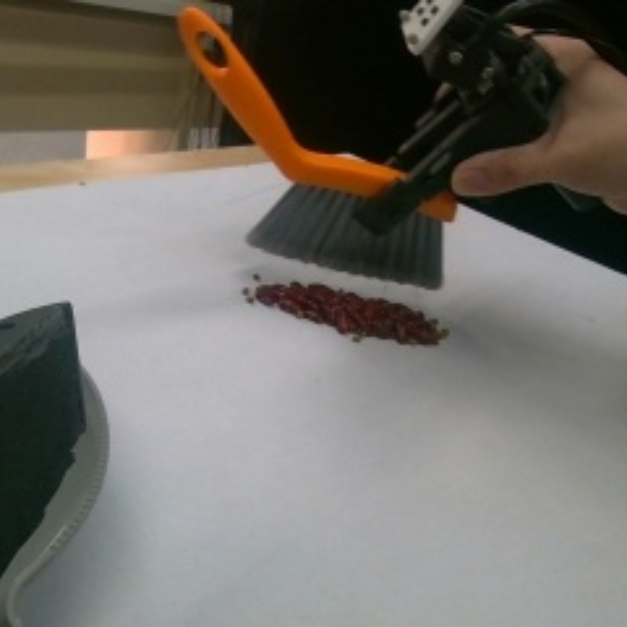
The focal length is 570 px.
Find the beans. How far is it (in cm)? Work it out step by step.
Position in the image: (348, 312)
Edge pixels: (243, 290), (442, 336)
Span in pixels = √((442 − 243)² + (336 − 290)²) = 204 px
Actual span ≈ 13.9 cm
Depth = focal length × actual span / span in pixels = 570 × 13.9 / 204 = 38.8 cm
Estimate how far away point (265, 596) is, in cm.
19.9
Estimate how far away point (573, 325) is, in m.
0.46
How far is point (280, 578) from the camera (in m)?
0.21
